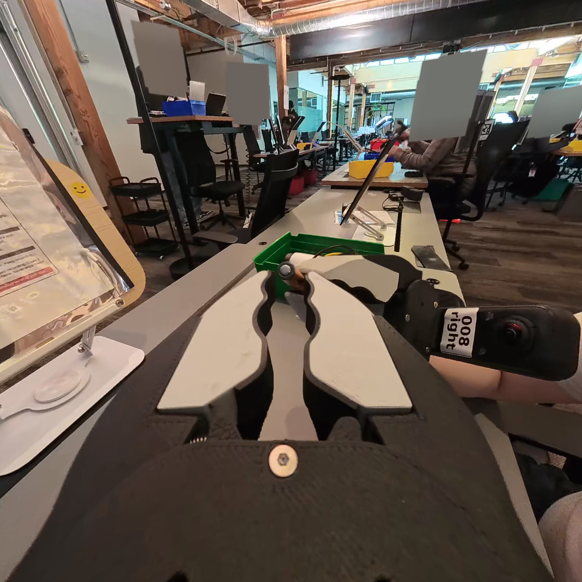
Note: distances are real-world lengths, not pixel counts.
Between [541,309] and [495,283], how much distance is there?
2307 millimetres

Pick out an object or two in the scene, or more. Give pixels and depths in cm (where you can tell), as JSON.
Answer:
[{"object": "battery", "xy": [291, 274], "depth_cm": 12.8}, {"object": "grey table", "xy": [189, 302], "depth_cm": 62.2}, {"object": "green bin", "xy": [333, 247]}]

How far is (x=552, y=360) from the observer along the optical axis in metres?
0.139

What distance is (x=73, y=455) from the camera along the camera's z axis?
328 mm

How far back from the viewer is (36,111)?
126.38 inches

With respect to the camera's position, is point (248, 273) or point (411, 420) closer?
point (411, 420)

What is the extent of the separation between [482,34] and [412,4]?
1421 millimetres

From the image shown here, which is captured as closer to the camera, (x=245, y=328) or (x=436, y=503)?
(x=436, y=503)

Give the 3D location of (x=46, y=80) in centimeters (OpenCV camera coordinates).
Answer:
(-318.9, -274.3, 318.1)

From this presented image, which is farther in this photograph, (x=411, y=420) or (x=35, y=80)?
(x=35, y=80)

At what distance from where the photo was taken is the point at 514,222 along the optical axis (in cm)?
305.9

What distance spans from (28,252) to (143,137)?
3.031 metres

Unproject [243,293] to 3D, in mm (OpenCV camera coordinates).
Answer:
(-21, 1, 107)

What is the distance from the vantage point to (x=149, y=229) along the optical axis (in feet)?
10.697

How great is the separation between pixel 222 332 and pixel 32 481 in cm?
43.1

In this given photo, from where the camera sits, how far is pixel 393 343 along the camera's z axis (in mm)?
83

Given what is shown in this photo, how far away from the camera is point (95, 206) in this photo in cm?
39.1

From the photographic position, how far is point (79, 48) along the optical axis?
11.800 feet
